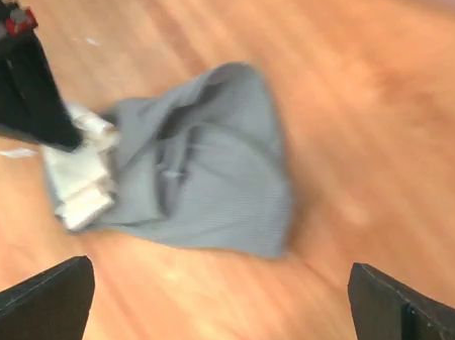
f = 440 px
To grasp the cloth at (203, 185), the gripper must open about 119 millimetres.
